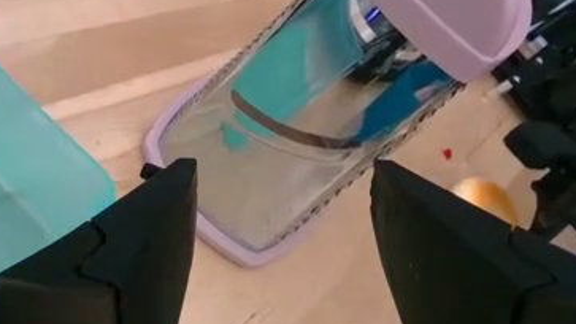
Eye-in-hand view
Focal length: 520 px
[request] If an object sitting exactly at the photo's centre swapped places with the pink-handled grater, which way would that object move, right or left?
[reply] right
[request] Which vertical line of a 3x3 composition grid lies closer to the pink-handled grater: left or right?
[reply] right
